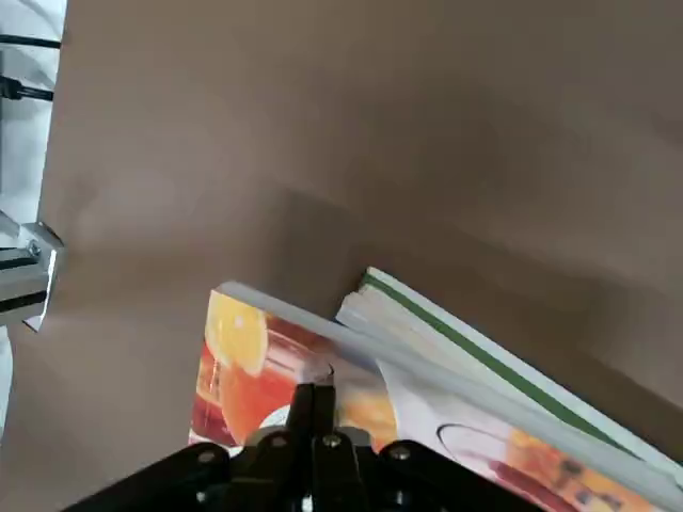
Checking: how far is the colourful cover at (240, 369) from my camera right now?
16.2 cm.
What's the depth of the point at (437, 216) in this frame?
18.4 cm.
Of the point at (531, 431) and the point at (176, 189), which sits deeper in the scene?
The point at (176, 189).
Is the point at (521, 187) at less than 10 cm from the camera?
Nope.
